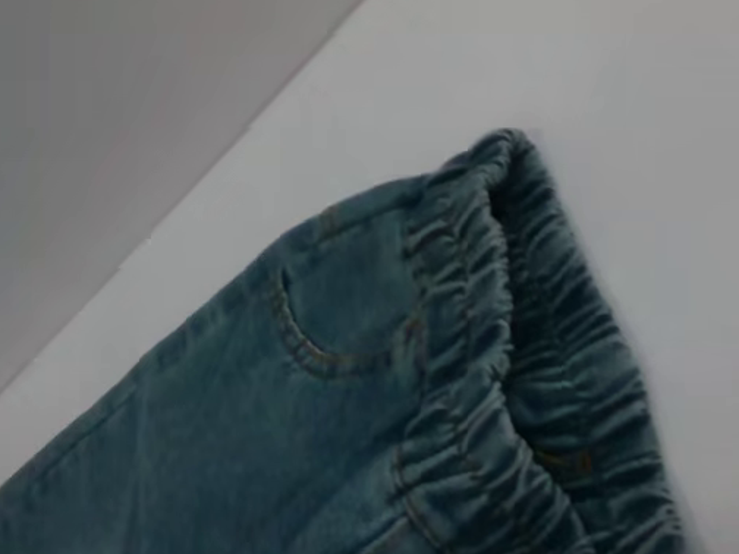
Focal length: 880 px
I'd like the distance from the camera to the waist at (521, 425).
about 264 millimetres

whats closer to the camera the spot at (313, 280) or the spot at (54, 317)
the spot at (313, 280)

the spot at (629, 444) further from lens than the spot at (233, 512)
True or false?
false

Say whether the spot at (217, 147) sits closer to the lens than the spot at (286, 453) does. True or false?
false

Need depth of the spot at (423, 163) from the camera.
about 362 millimetres

How long would a straight line from the spot at (313, 280) to the waist at (521, 425) be?
about 132 millimetres

Determine the distance from the spot at (423, 163) to the spot at (217, 147).
about 167 millimetres

